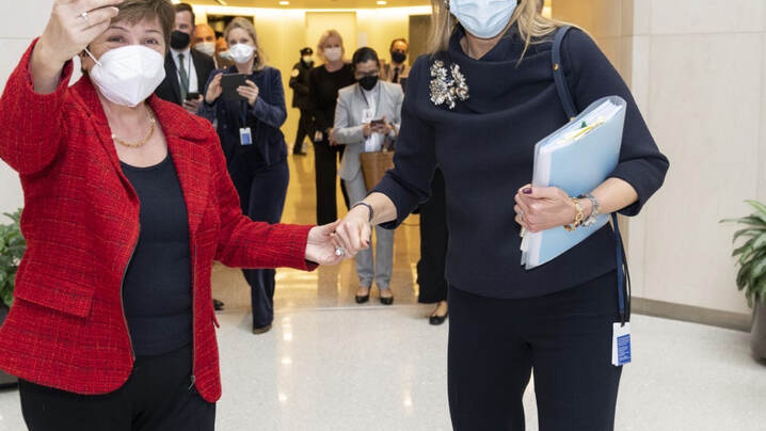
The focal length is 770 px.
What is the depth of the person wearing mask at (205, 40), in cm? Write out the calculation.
Endpoints: (197, 24), (214, 61)
Physical size ≈ 34.1 cm
Size in pixels = √((214 - 197)² + (61 - 24)²) = 41 px
Depth = focal length × physical size / size in pixels = 770 × 34.1 / 41 = 640.4 cm
